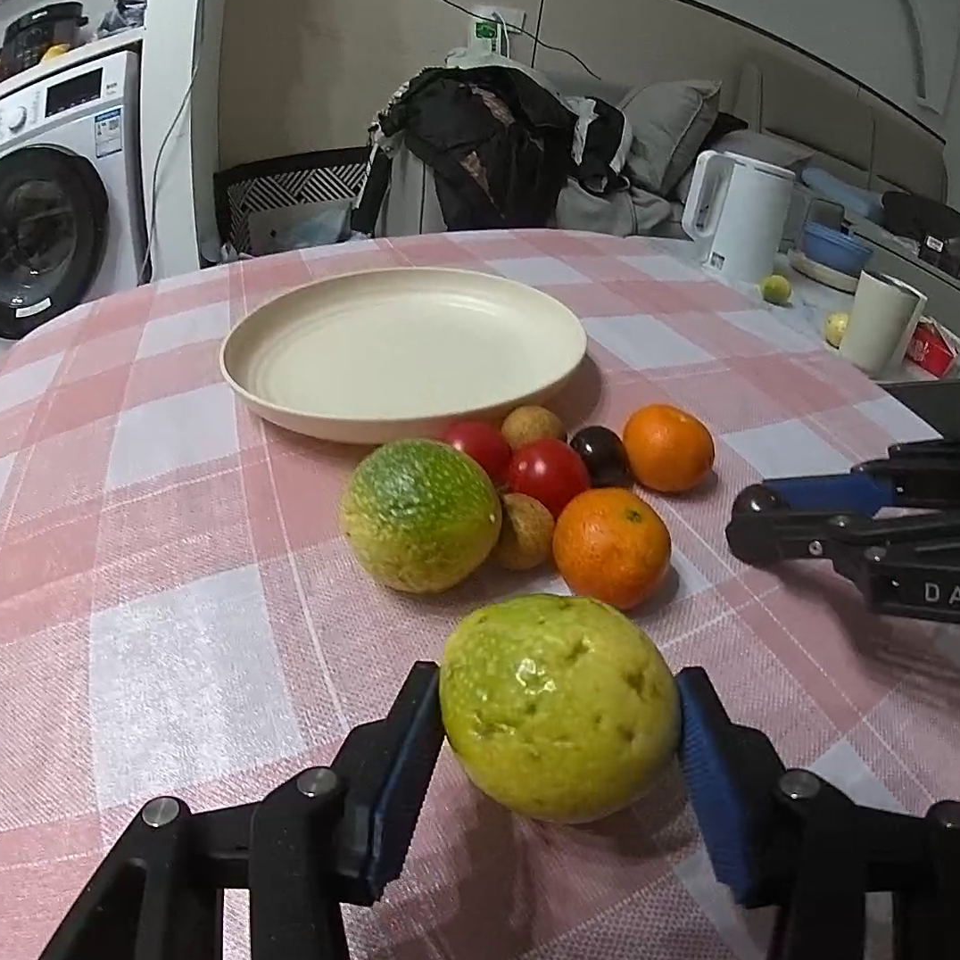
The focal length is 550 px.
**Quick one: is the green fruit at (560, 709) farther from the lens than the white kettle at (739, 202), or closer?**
Closer.

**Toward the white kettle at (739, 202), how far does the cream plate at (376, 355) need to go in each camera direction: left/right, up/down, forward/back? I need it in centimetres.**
Right by 40.8 cm, up by 45.9 cm, forward by 48.7 cm.

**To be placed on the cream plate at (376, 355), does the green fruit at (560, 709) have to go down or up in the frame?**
Up.

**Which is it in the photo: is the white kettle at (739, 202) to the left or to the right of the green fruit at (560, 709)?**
Right.

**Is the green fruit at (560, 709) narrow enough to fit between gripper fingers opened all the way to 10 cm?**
Yep.

